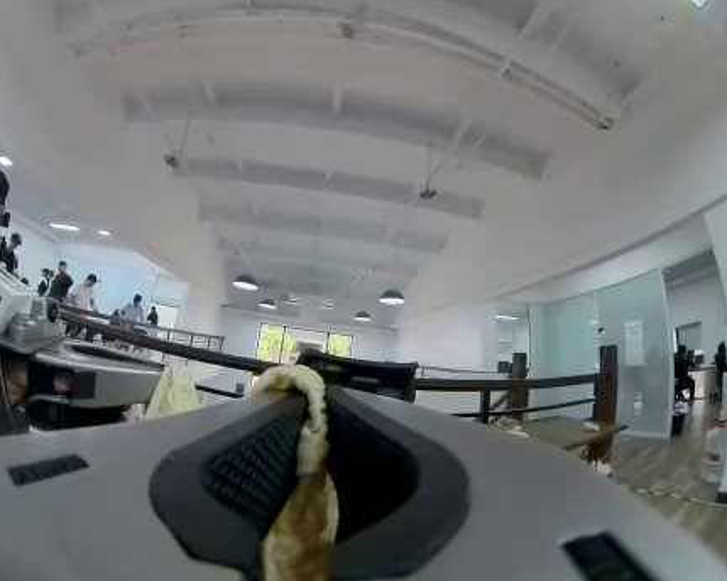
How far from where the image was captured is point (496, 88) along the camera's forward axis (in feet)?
6.893

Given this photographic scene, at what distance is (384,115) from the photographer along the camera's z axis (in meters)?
2.638

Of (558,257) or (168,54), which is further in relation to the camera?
(558,257)

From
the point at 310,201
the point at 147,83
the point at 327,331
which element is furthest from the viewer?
the point at 327,331

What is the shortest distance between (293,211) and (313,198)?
74.9 centimetres

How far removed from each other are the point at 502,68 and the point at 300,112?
2234 millimetres

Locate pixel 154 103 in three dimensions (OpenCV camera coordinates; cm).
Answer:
(-266.3, -242.4, 212.1)

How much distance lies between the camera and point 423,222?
498.8 cm

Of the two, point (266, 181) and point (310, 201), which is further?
point (310, 201)

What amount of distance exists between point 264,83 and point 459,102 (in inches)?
85.99

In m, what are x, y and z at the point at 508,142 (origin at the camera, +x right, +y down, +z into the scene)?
(1.928, -1.837, 2.824)

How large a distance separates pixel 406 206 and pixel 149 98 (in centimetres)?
434.4

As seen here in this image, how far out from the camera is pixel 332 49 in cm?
180.8

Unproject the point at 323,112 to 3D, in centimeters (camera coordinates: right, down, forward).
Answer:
(-42.2, -213.6, 260.4)

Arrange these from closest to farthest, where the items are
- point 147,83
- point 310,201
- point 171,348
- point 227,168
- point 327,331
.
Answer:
point 171,348 → point 147,83 → point 227,168 → point 310,201 → point 327,331

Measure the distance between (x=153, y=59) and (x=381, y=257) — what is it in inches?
222.49

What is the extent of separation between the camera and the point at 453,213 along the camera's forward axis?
435.9 cm

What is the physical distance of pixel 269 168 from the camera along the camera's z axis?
368.6 cm

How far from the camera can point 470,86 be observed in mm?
2139

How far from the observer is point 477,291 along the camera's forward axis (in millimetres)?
4699

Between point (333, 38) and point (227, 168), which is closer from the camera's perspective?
point (333, 38)

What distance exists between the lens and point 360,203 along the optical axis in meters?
4.547

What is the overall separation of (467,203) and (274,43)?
384.2cm
